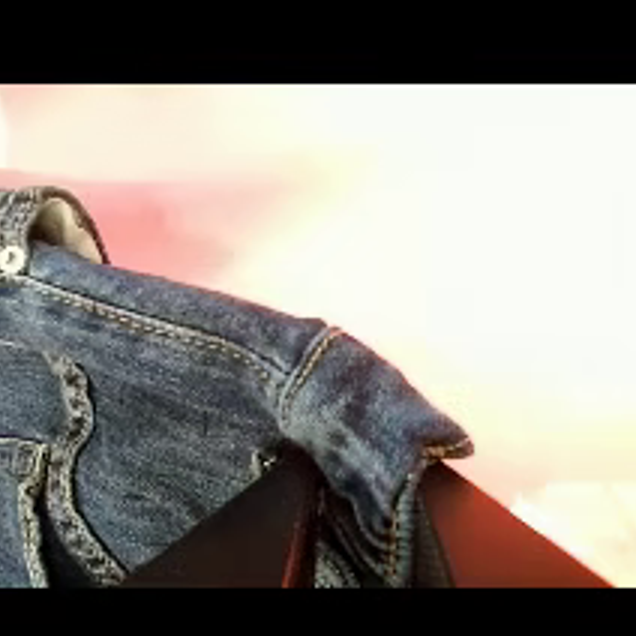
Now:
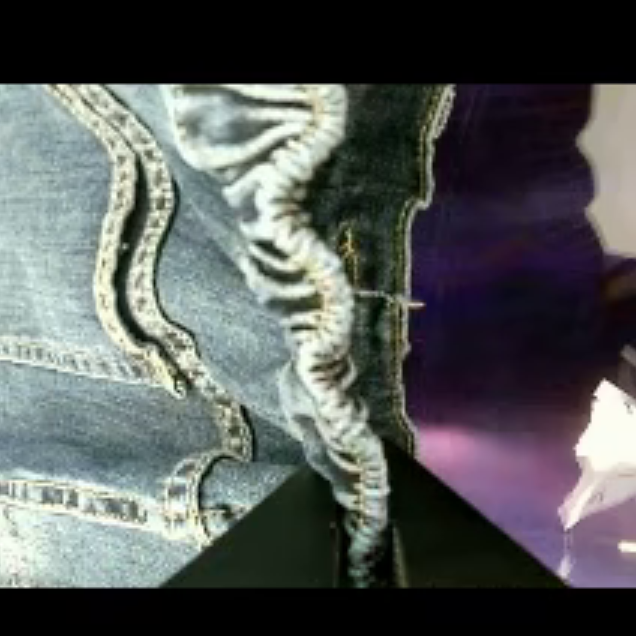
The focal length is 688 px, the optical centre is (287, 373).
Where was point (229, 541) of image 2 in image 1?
on the gripper
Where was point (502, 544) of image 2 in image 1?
on the gripper
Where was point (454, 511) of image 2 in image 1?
on the gripper
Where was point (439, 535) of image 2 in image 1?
on the gripper
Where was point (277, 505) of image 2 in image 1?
on the gripper
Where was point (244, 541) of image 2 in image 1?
on the gripper
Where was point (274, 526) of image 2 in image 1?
on the gripper
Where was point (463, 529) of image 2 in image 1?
on the gripper
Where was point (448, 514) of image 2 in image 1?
on the gripper
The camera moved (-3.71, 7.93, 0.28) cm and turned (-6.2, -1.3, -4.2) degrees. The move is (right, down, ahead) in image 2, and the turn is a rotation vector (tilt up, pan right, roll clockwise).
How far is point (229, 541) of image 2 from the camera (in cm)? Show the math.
In image 1: it moves with the camera, so can't triangulate
Depth by eye ≈ 10.8 cm
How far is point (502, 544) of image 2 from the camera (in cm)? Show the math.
In image 1: it moves with the camera, so can't triangulate
Depth by eye ≈ 11.1 cm
